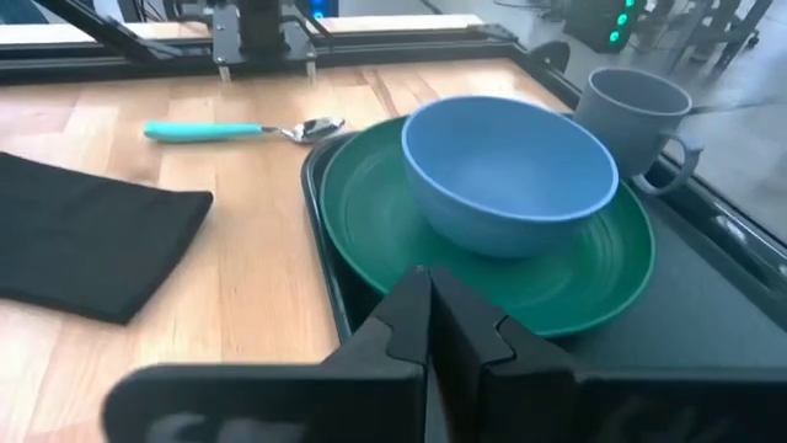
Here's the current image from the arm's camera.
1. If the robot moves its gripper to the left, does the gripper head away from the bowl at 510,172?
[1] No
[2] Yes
[2]
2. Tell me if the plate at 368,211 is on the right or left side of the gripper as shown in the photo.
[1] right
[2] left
[2]
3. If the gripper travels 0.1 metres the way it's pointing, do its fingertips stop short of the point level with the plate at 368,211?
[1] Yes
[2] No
[1]
